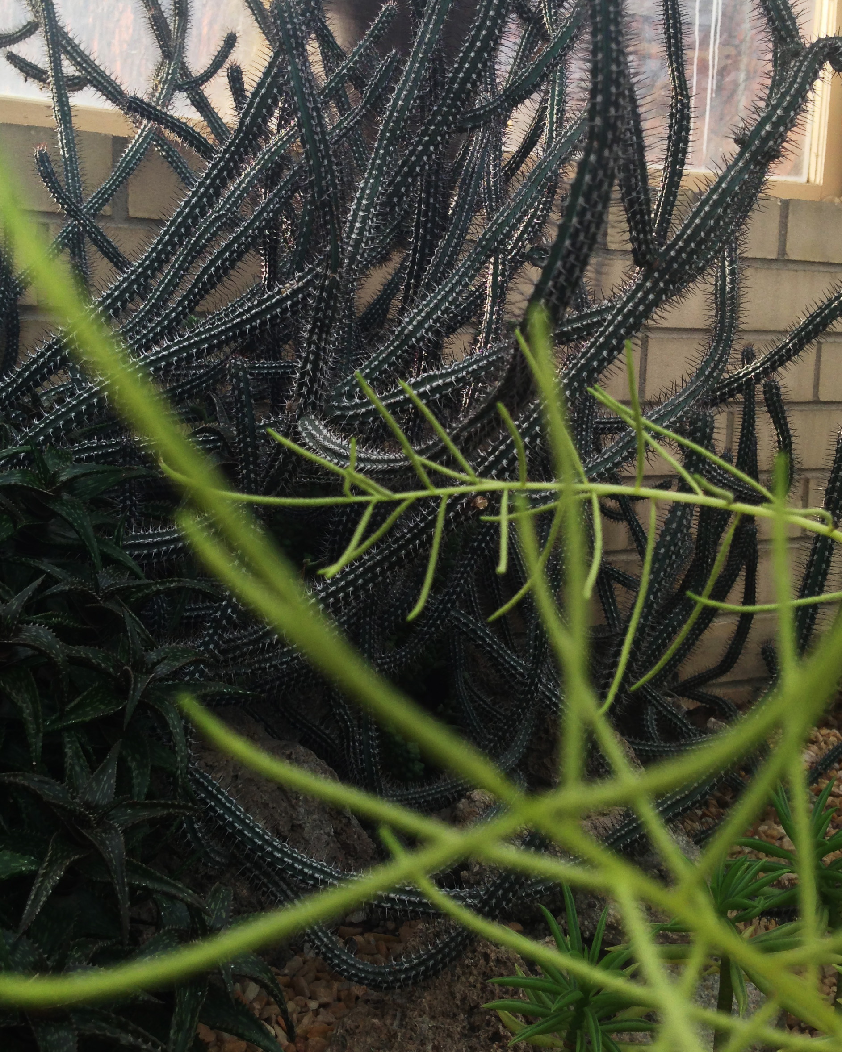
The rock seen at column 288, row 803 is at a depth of 103.4cm.
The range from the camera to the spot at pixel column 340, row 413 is 97.7cm.
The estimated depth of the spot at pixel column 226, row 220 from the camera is 108.5cm.
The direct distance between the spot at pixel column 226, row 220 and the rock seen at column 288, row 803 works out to 53.0cm.
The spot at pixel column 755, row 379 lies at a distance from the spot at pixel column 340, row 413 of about 50.2cm.
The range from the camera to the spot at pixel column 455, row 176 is 116.0cm.
